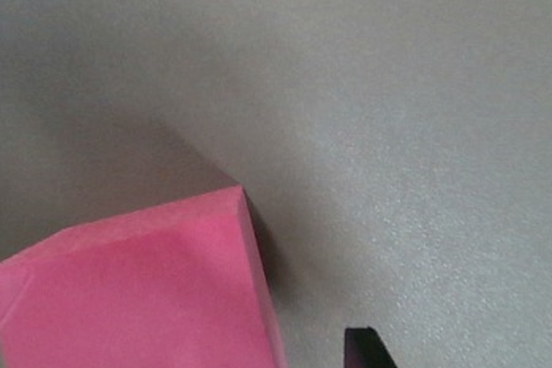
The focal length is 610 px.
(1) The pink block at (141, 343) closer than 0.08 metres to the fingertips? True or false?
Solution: True
